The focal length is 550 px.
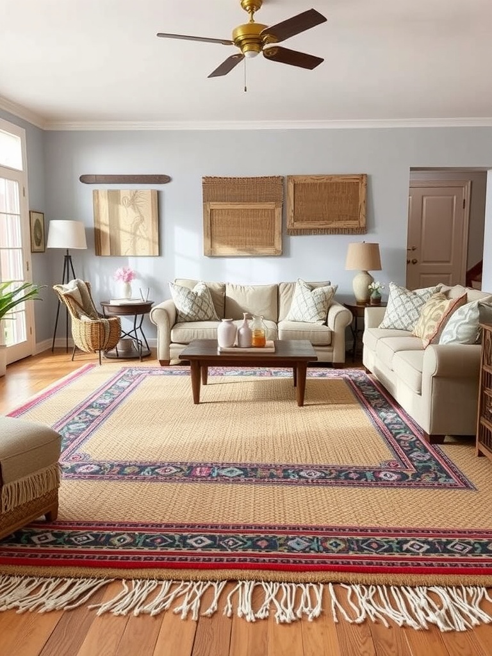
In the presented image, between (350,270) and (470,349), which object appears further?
(350,270)

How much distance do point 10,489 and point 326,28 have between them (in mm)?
3272

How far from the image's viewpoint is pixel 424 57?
4098 mm

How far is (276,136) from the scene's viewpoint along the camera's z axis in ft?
20.3

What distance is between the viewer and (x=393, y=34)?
3.64m

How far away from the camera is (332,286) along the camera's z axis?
18.9 feet

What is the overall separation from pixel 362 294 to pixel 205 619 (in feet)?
15.1

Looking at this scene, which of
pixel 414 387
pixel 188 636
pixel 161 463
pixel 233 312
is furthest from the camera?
pixel 233 312

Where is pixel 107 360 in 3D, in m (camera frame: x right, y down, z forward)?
(-1.46, 0.35, 5.80)

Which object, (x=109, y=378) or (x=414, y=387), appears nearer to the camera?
(x=414, y=387)

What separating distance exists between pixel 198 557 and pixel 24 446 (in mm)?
797

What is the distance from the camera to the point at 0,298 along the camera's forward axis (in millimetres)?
4254

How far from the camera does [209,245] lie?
20.7ft

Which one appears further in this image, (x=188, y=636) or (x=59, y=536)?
(x=59, y=536)

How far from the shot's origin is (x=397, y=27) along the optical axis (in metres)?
3.53

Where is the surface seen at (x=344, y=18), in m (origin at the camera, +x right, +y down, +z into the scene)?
(0.61, -1.92, 3.42)

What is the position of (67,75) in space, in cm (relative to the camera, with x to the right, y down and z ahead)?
(-147, -208, 454)

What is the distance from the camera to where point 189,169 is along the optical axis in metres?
6.28

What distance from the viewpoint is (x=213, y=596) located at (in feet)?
6.07

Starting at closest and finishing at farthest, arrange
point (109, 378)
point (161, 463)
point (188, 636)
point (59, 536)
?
point (188, 636) → point (59, 536) → point (161, 463) → point (109, 378)

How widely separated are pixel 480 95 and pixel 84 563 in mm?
5131

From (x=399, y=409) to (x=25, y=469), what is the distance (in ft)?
9.03

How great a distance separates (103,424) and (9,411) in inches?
31.6
